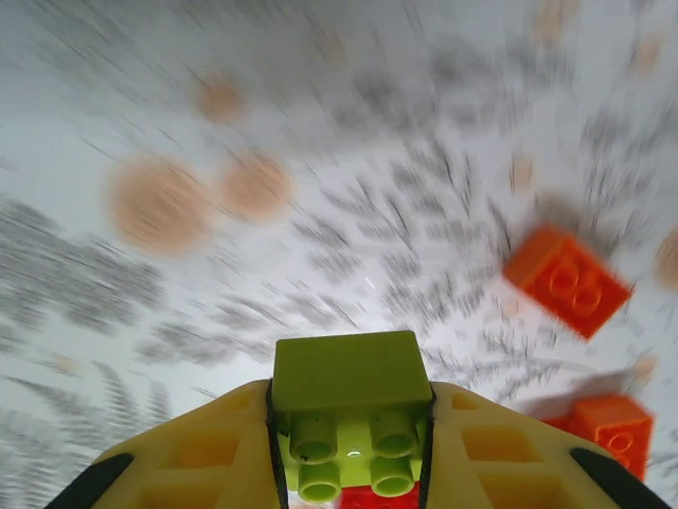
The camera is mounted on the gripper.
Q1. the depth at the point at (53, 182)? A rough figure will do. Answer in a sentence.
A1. The point at (53, 182) has a depth from the camera of 169 mm.

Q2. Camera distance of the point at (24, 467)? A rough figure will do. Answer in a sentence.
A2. The distance from the camera to the point at (24, 467) is 213 mm.

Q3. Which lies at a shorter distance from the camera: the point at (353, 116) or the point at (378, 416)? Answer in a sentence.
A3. Between the point at (378, 416) and the point at (353, 116), the nearer to the camera turns out to be the point at (378, 416).

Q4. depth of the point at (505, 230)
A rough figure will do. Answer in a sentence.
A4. The point at (505, 230) appears at a camera distance of 195 mm.

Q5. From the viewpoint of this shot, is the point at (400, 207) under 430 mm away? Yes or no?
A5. yes

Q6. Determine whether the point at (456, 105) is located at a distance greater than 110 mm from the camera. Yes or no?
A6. yes

